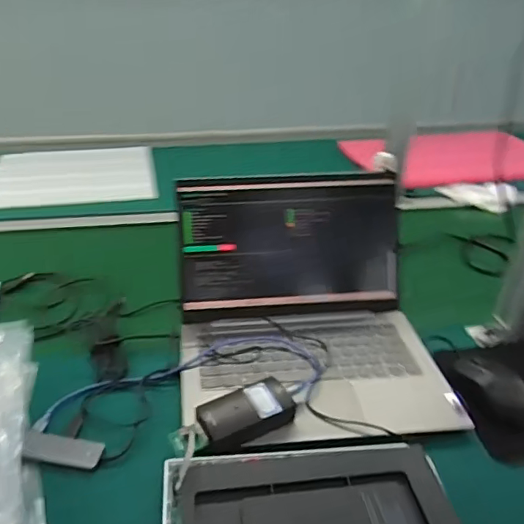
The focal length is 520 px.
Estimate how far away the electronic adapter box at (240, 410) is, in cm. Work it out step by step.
Endpoints: (203, 433), (292, 395)
Physical size ~ 10.8 cm
Size in the image = sqrt((292 - 203)**2 + (433 - 395)**2) = 97 px
Distance from the camera = focal length * physical size / size in the image = 520 * 10.8 / 97 = 57.9 cm
